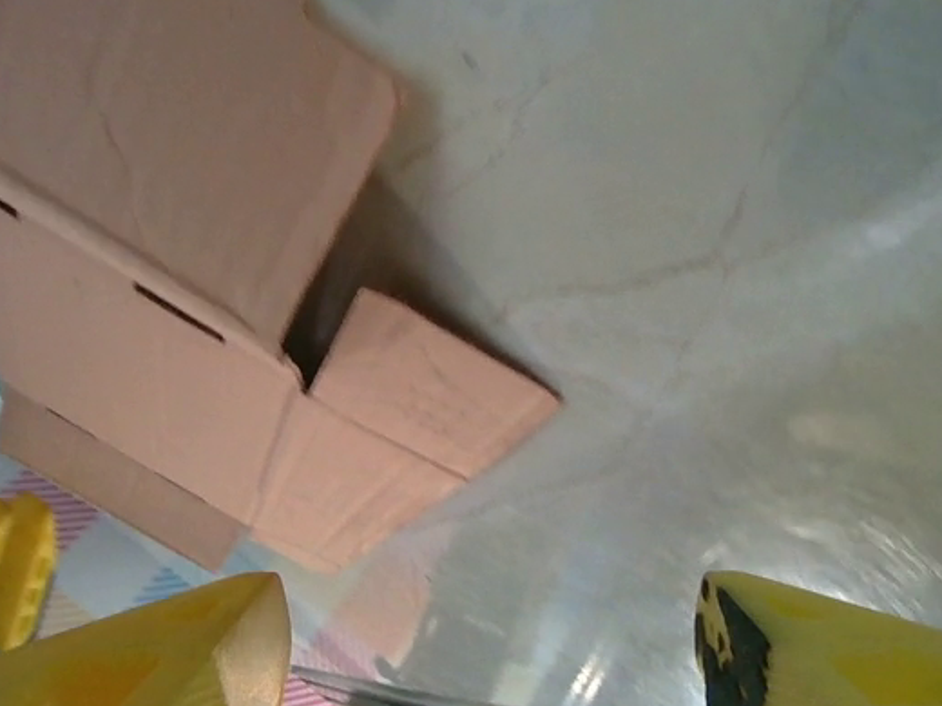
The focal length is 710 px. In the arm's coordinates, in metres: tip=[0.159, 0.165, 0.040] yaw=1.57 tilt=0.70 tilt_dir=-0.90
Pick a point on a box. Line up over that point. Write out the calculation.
Box: pixel (144, 143)
Going straight down, the gripper lands at: (600, 437)
Offset right in the image ~ -0.058 m
Offset up in the image ~ 0.043 m
Image right, in the arm's axes = (cos(yaw), sin(yaw)) = (cos(1.57), sin(1.57)) = (0.001, 1.000)
Image up, in the arm's axes = (-sin(yaw), cos(yaw)) = (-1.000, 0.001)
Move = offset right * image right + offset up * image up = -0.058 * (0.001, 1.000) + 0.043 * (-1.000, 0.001) = (-0.043, -0.058) m
New position = tip + move = (0.159, 0.165) + (-0.043, -0.058) = (0.116, 0.107) m
Distance to move = sqrt((-0.043)**2 + (-0.058)**2) = 0.072 m
Already lined up (within 0.02 m)? 0.072 >= 0.02, so no
